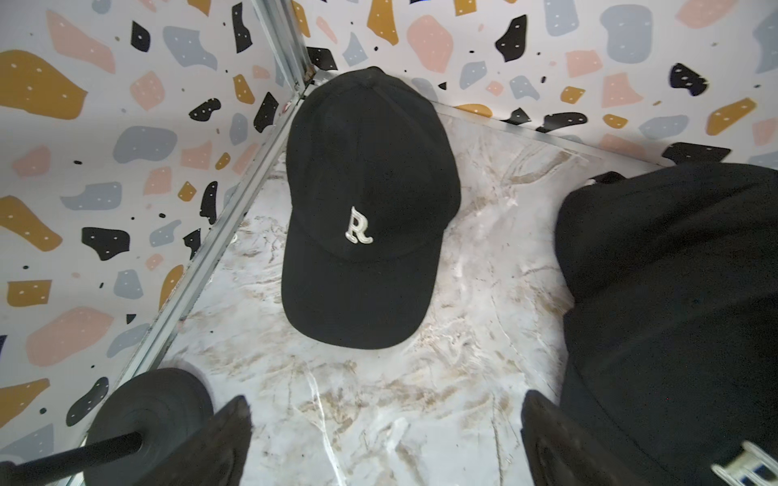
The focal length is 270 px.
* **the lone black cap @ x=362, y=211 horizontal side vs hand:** Left
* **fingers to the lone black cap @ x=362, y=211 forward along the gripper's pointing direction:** 16.5 cm
